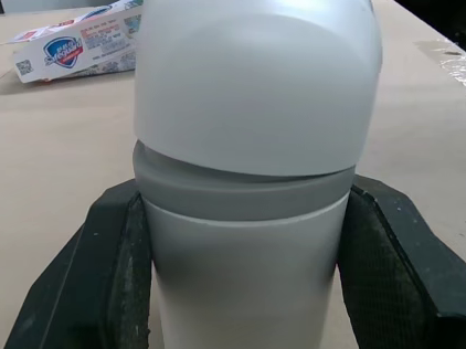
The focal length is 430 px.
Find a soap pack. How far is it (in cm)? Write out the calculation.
Location: (80, 50)
Edge pixels: (74, 19), (94, 74)
Size in pixels = √((94 - 74)² + (74 - 19)²) = 59 px
Physical size ≈ 4.4 cm
Depth = focal length · physical size / size in pixels = 430 · 4.4 / 59 = 32.1 cm
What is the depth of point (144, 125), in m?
0.071
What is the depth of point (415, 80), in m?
0.314
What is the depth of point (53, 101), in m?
0.325
